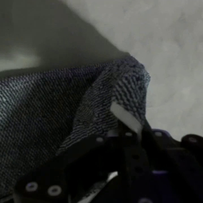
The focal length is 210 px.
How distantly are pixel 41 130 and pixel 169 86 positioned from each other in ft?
0.767

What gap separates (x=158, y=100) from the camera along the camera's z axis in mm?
355

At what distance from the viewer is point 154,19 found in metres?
0.306

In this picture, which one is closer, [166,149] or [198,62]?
[166,149]

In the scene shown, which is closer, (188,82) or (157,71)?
(157,71)

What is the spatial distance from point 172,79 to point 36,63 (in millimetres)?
236

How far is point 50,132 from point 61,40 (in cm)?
10.8

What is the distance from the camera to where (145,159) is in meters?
0.097

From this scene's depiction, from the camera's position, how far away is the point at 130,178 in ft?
0.272

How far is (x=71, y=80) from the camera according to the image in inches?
9.60

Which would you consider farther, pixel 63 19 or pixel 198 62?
pixel 198 62

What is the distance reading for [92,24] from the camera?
0.833 ft

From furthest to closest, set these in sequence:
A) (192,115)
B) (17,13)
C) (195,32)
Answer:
(192,115) > (195,32) > (17,13)

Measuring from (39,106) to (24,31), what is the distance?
8.0cm

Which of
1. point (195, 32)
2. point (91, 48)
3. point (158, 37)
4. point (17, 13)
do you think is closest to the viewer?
point (17, 13)

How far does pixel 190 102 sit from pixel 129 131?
1.036 ft

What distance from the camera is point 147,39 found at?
309 millimetres

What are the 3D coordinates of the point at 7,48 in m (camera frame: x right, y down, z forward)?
(-0.096, -0.054, 0.209)

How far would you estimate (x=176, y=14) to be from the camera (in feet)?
1.078

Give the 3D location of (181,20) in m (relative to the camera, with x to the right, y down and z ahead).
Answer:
(0.130, -0.131, 0.339)

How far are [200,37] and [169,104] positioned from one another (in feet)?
0.432

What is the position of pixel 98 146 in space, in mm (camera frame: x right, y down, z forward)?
(-2, 25, 113)

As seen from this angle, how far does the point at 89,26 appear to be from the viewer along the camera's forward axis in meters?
0.252
